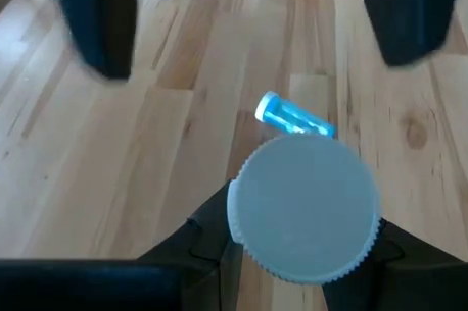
> Which wording, farther from or closer to, turns 'the light blue bottle at (280, 113) is ___ the lens than the white cap at (302, 206)' into an incorrect statement?
closer to
> A caption banner slides in from one edge of the photo. From which edge, top or bottom, must it come to cover the white cap at (302, 206) before the light blue bottle at (280, 113)?
bottom
